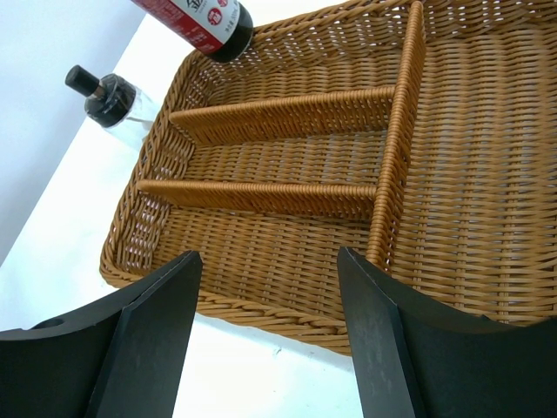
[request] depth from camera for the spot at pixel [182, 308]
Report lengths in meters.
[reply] 0.122 meters.
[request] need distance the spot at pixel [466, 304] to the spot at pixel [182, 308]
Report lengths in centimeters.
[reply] 18.8 centimeters.
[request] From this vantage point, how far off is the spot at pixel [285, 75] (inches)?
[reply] 15.3 inches.
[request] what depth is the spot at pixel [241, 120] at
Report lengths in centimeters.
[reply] 34.1 centimeters.
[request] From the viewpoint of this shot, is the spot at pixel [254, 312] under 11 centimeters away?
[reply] No.
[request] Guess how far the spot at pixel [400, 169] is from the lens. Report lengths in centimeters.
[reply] 24.9 centimeters.
